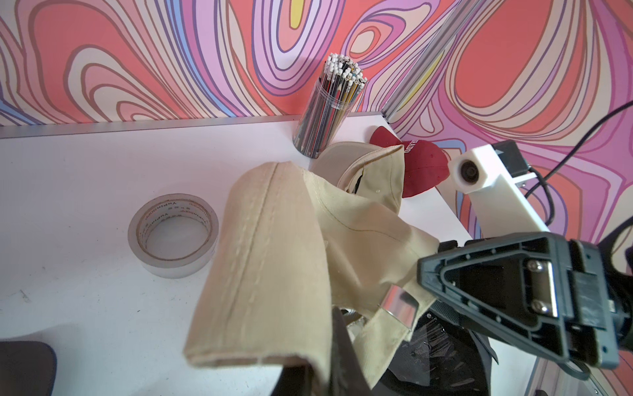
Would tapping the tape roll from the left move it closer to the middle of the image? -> yes
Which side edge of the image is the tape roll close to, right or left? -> left
